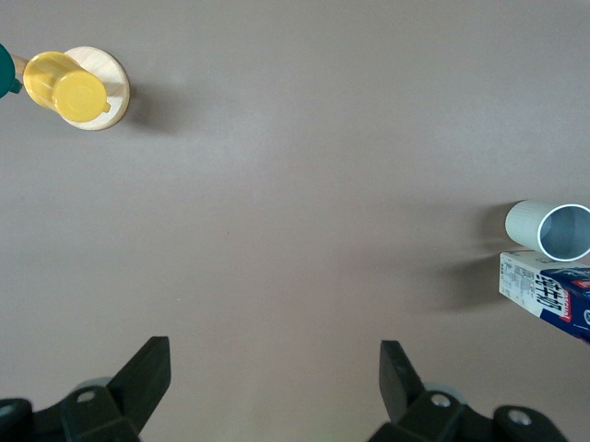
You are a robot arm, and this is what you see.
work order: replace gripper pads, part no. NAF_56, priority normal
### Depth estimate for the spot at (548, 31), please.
54.2cm

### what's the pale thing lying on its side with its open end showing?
a cup

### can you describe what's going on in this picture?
two black gripper fingers reach in from the bottom over a plain grey surface. at the upper left there's a yellow cup by a round wooden base, with something teal at the edge. on the right, a pale cup sits next to a blue and white box.

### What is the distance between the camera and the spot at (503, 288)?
59.8cm

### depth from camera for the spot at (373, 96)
57.1cm

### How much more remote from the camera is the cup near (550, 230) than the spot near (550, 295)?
9.1cm

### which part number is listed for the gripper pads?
the part number listed is NAF_56.

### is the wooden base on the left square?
no, it's round

